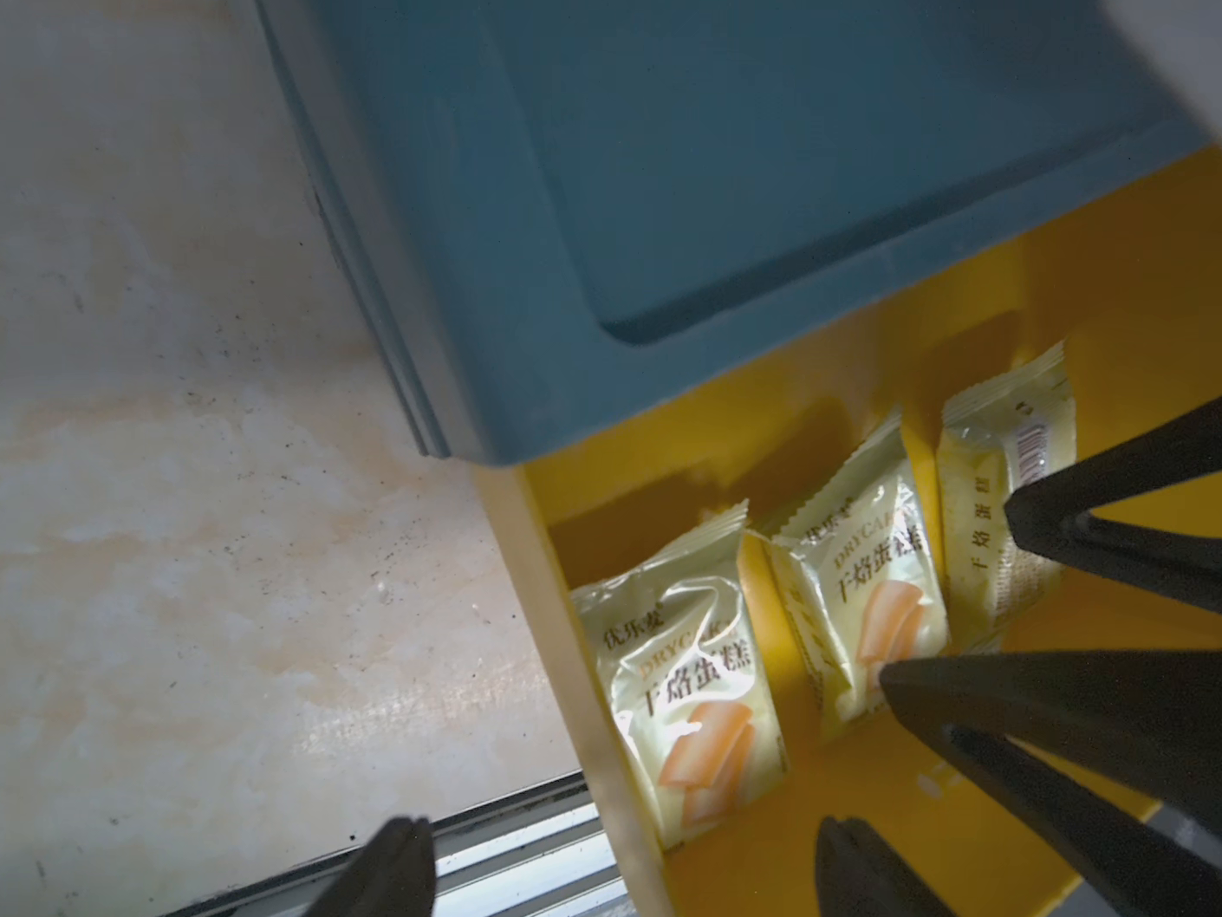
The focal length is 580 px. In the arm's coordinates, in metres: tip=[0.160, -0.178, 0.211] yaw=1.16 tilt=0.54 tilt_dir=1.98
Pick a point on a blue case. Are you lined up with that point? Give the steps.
Blue case: pixel (637, 161)
Spot straight below the gripper: (448, 581)
Offset right in the image ≈ -0.005 m (measured parallel to the ground, though from here the point appears right of the landing spot)
Offset up in the image ≈ 0.088 m
Image right, in the arm's axes = (cos(yaw), sin(yaw)) = (cos(1.16), sin(1.16)) = (0.399, 0.917)
Image up, in the arm's axes = (-sin(yaw), cos(yaw)) = (-0.917, 0.399)
Move = offset right × image right + offset up × image up = -0.005 × (0.399, 0.917) + 0.088 × (-0.917, 0.399) = (-0.083, 0.031) m
Target = tip + move = (0.160, -0.178) + (-0.083, 0.031) = (0.077, -0.147) m
Distance to move = √((-0.083)² + 0.031²) = 0.089 m
Lined up (within 0.02 m)? 0.089 ≥ 0.02, so no
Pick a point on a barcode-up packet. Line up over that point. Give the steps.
Barcode-up packet: pixel (1007, 421)
Spot straight below the gripper: (448, 581)
Offset right in the image ≈ 0.137 m
Offset up in the image ≈ 0.066 m
Image right, in the arm's axes = (cos(yaw), sin(yaw)) = (cos(1.16), sin(1.16)) = (0.399, 0.917)
Image up, in the arm's axes = (-sin(yaw), cos(yaw)) = (-0.917, 0.399)
Move = offset right × image right + offset up × image up = 0.137 × (0.399, 0.917) + 0.066 × (-0.917, 0.399) = (-0.006, 0.152) m
Target = tip + move = (0.160, -0.178) + (-0.006, 0.152) = (0.154, -0.026) m
Distance to move = √((-0.006)² + 0.152²) = 0.152 m
Lined up to begin with (within 0.02 m)? 0.152 ≥ 0.02, so no
